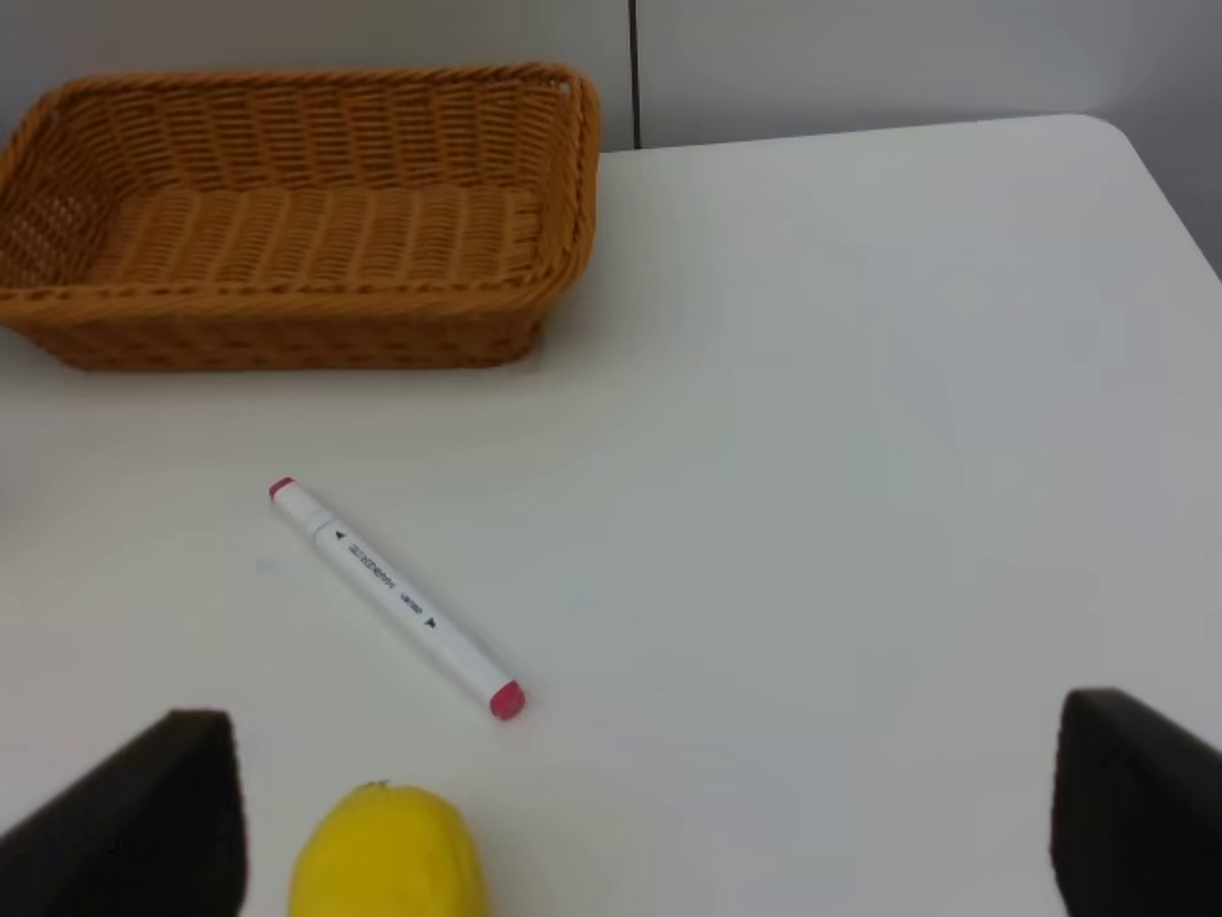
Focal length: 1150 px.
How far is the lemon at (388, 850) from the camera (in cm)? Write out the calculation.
Physical size ≈ 5.1 cm
Edge pixels: (302, 850), (476, 850)
Size in the image = 476 - 302 = 174 px
Distance = focal length · physical size / size in the image = 1150 · 5.1 / 174 = 33.7 cm
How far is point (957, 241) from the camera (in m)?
0.58
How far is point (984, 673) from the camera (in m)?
0.42
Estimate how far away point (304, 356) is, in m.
0.53
